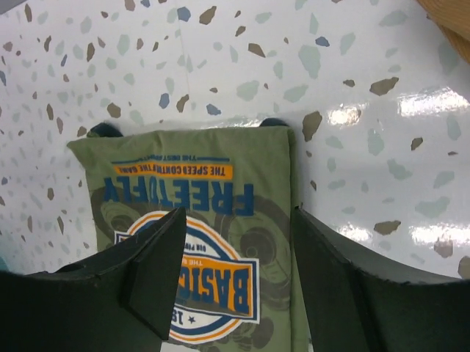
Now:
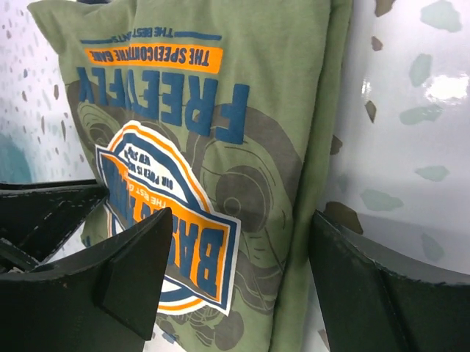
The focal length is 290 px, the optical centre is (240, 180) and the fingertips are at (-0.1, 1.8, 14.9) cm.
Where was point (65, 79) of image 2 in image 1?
[91, 187]
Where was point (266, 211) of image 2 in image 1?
[274, 249]
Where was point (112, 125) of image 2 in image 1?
[133, 215]
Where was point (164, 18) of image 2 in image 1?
[188, 150]
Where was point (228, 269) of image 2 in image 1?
[255, 292]
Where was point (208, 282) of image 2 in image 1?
[243, 305]
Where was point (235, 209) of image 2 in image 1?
[254, 253]
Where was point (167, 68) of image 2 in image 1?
[195, 178]
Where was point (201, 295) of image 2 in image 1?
[238, 316]
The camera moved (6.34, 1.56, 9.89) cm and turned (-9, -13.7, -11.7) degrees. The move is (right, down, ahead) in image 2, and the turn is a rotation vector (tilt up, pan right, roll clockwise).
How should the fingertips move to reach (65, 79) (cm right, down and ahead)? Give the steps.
In image 1: (91, 187)
Lens distortion: small
Corrected for the turn = (91, 187) rotated by (9, 13.7, 11.7) degrees = (175, 121)
Parallax in x = 175 - 65 = 110 px
Pixels from centre = 175 - 240 = -65 px
Depth = (focal length · move right - pixels from centre · move ahead) / parallax = (290 · 6.34 - (-65) · 9.89) / 110 = (1838.6 - (-642.85)) / 110 = 2481.45 / 110 = 22.6 cm
Right of the camera ≈ -13.9 cm
Down from the camera ≈ -8.0 cm
From the fingertips = (right, down, depth) - fingertips = (-13.9, -8.0, 22.6) - (-0.1, 1.8, 14.9) = (-13.8, -9.8, 7.7) cm
Is that point where the fingertips would close? no
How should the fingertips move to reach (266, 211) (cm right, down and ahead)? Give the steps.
In image 1: (274, 249)
Lens distortion: small
Corrected for the turn = (274, 249) rotated by (9, 13.7, 11.7) degrees = (335, 217)
Parallax in x = 335 - 266 = 69 px
Pixels from centre = 335 - 240 = 95 px
Depth = (focal length · move right - pixels from centre · move ahead) / parallax = (290 · 6.34 - 95 · 9.89) / 69 = (1838.6 - 939.55) / 69 = 899.05 / 69 = 13.0 cm
Right of the camera = (x - centre x) · depth / focal length = (266 - 240) · 13.0 / 290 = 1.2 cm
Down from the camera = (y - centre y) · depth / focal length = (211 - 180) · 13.0 / 290 = 1.4 cm
From the fingertips = (right, down, depth) - fingertips = (1.2, 1.4, 13.0) - (-0.1, 1.8, 14.9) = (1.3, -0.4, -1.9) cm
Is that point where the fingertips would close? maybe
